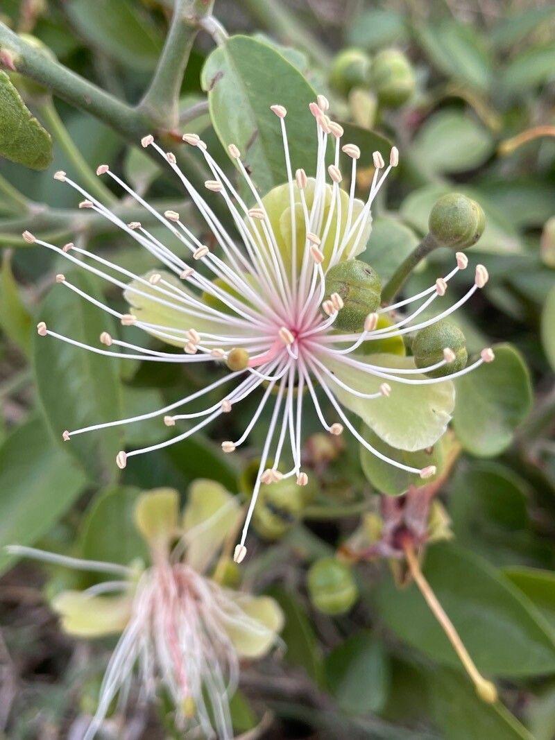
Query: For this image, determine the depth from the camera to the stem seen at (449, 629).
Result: 146 mm
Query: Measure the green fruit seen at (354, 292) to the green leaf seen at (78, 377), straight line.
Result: 50 mm
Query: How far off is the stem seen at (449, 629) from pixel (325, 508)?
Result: 29 mm
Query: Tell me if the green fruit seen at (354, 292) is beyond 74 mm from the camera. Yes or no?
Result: yes
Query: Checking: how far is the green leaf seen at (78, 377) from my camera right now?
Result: 146 mm
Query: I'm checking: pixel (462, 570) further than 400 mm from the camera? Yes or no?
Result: no
